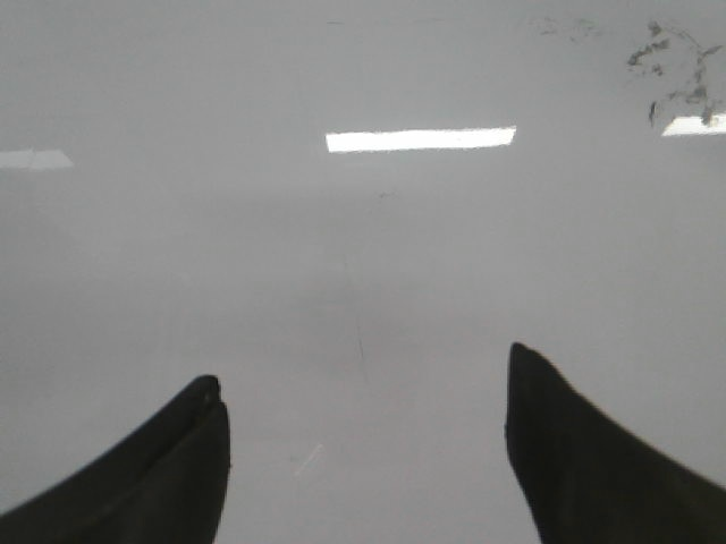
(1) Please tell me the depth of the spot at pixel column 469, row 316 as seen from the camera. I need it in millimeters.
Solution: 333 mm.
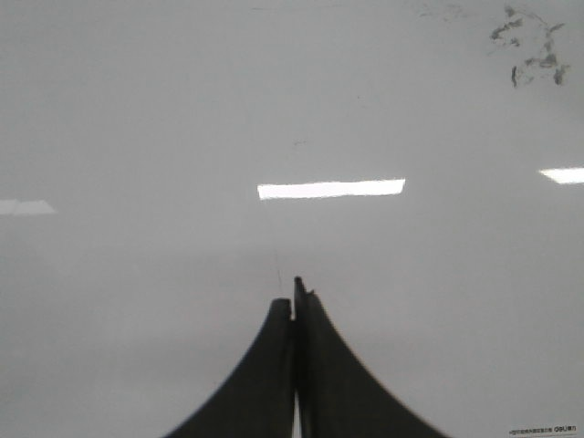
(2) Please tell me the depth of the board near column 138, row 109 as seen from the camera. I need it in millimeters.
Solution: 321 mm.
